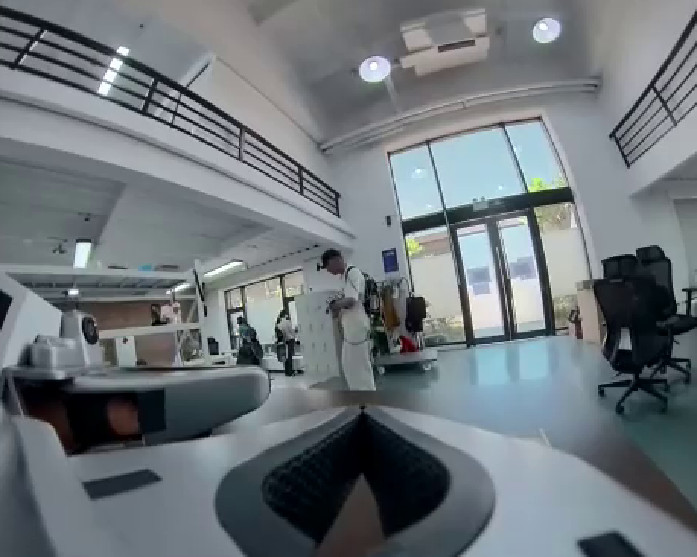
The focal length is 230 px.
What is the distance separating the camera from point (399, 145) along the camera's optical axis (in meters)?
4.862

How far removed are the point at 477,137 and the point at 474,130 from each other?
22.2cm

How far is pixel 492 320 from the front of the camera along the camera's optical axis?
4018 mm

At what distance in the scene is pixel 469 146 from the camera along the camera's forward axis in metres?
4.238

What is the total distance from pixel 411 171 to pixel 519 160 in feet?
7.624

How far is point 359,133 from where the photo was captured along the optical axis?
4.785 meters

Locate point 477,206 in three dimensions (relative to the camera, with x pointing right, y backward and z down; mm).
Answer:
(2568, -4151, -1484)

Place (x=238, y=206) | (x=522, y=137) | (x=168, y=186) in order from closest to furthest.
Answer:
(x=168, y=186), (x=238, y=206), (x=522, y=137)

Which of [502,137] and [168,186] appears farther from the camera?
[502,137]

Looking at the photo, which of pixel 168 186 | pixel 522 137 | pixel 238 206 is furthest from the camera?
pixel 522 137

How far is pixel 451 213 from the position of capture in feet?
14.368

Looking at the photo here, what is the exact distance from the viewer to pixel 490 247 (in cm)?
410.1

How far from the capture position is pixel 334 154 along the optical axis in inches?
216.72

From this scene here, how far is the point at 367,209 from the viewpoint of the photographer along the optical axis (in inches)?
196.32

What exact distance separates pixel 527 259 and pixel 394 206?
290.4 cm

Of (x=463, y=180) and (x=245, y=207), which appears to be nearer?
(x=245, y=207)

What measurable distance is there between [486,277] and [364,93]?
4932 mm

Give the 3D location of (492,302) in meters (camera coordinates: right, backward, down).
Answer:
(2.831, -4.043, 0.449)

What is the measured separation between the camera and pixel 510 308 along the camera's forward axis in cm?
386.3

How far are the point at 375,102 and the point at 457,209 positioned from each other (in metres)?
3.282

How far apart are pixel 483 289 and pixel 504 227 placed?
1343mm

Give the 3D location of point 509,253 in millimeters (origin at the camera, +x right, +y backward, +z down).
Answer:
(3147, -3936, -524)
